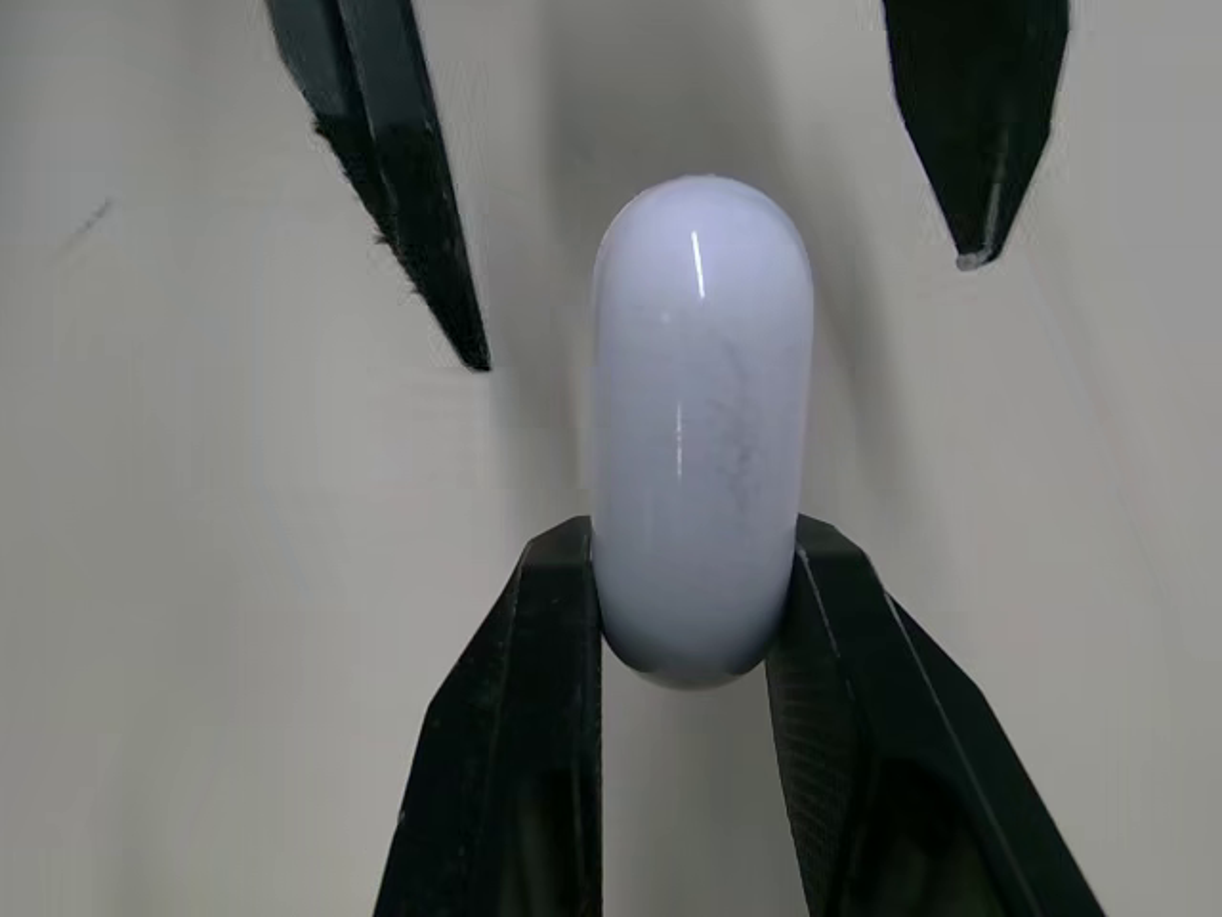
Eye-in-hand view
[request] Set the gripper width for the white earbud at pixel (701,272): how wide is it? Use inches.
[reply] 0.8 in
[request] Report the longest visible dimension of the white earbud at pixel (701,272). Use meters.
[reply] 0.050 m
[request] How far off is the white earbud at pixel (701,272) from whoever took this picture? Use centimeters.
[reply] 6.7 cm
